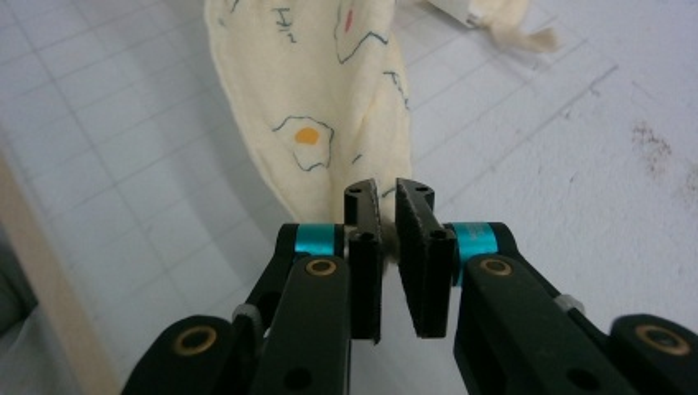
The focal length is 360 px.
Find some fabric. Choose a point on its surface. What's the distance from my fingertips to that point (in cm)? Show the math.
Where the fingertips would meet: pixel (377, 217), depth ≈ 11.2 cm
Fabric: pixel (308, 61), depth ≈ 13.7 cm
Ahead = object depth − fingertip depth = 13.7 − 11.2 = 2.5 cm
Right of the fingertips ≈ -2.4 cm
Down from the fingertips ≈ -5.8 cm
Distance = √(ahead² + right² + down²) = √(2.5² + (-2.4)² + (-5.8)²) = 6.8 cm
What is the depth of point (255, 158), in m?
0.127
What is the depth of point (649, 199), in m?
0.144
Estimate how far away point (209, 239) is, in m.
0.124
